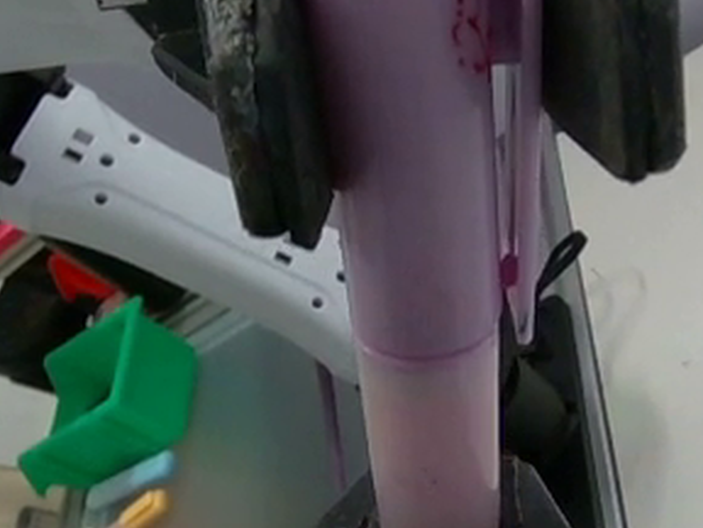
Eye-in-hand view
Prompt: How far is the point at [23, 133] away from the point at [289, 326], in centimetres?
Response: Looks like 14.9 centimetres.

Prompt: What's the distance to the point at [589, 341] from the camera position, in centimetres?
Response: Looks like 60.4 centimetres.

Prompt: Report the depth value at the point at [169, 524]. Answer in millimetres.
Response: Roughly 815 millimetres.

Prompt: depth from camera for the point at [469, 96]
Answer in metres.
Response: The point at [469, 96] sits about 0.074 metres away.

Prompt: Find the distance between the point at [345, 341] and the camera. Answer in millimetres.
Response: 485 millimetres, roughly.

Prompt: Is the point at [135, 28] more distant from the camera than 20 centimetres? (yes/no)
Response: yes

